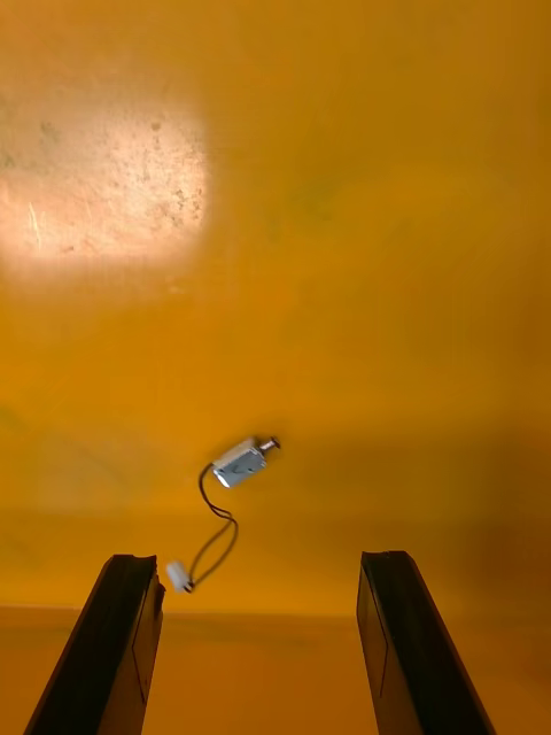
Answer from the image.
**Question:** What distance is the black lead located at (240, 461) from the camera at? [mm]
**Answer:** around 182 mm

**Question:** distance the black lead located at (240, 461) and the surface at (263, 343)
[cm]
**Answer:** around 4.8 cm

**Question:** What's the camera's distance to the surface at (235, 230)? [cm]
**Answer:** around 16.7 cm

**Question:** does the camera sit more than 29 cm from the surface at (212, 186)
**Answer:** nope

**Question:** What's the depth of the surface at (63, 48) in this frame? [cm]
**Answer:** around 15.3 cm

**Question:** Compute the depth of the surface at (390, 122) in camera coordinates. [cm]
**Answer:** around 15.6 cm

